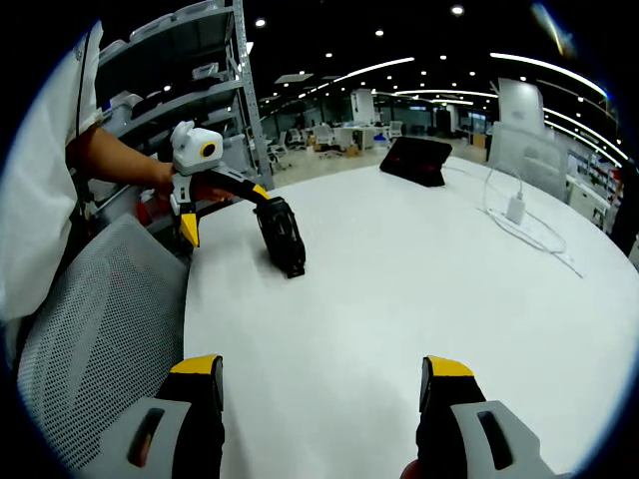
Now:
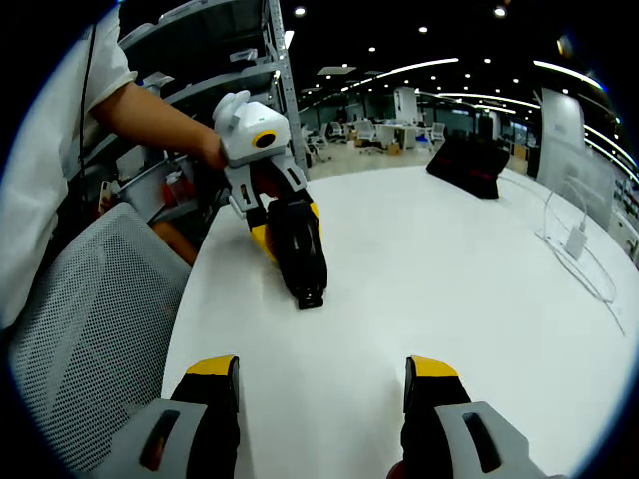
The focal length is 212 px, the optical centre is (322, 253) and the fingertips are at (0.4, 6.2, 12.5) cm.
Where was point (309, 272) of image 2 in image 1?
[291, 252]
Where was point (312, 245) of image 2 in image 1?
[292, 232]
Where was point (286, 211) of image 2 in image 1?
[272, 209]
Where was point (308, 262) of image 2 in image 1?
[290, 244]
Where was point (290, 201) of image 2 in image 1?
[272, 201]
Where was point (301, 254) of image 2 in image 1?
[285, 238]
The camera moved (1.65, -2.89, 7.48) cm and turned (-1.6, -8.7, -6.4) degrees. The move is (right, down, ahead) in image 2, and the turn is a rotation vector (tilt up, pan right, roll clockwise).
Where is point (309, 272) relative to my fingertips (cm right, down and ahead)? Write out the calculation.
In image 1: (291, 252)
Lens distortion: small
With the camera's turn undone = (291, 252) rotated by (1.6, 8.7, 6.4) degrees = (324, 244)
Disparity in y = 244 − 272 = -28 px
Pixels from centre = 244 − 253 = -9 px
Depth = (focal length × move down − pixels from centre × move ahead) / disparity = (212 × (-2.89) − (-9) × 7.48) / (-28) = (-612.68 − (-67.32)) / (-28) = -545.36 / (-28) = 19.5 cm
Right of the camera = (x − centre x) × depth / focal length = (309 − 322) × 19.5 / 212 = -1.2 cm
Down from the camera = (y − centre y) × depth / focal length = (272 − 253) × 19.5 / 212 = 1.7 cm
Offset = (right, down, depth) − fingertips = (-1.2, 1.7, 19.5) − (0.4, 6.2, 12.5) = (-1.6, -4.5, 7.0) cm
Between the fingers? no
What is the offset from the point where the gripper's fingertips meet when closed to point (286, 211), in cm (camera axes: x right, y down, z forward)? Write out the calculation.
In image 1: (272, 209)
Lens distortion: small
With the camera's turn undone = (272, 209) rotated by (1.6, 8.7, 6.4) degrees = (310, 200)
Disparity in x = 310 − 286 = 24 px
Pixels from centre = 310 − 322 = -12 px
Depth = (focal length × move right − pixels from centre × move ahead) / disparity = (212 × 1.65 − (-12) × 7.48) / 24 = (349.8 − (-89.76)) / 24 = 439.56 / 24 = 18.3 cm
Right of the camera = (x − centre x) × depth / focal length = (286 − 322) × 18.3 / 212 = -3.1 cm
Down from the camera = (y − centre y) × depth / focal length = (211 − 253) × 18.3 / 212 = -3.6 cm
Offset = (right, down, depth) − fingertips = (-3.1, -3.6, 18.3) − (0.4, 6.2, 12.5) = (-3.5, -9.8, 5.8) cm
Between the fingers? no
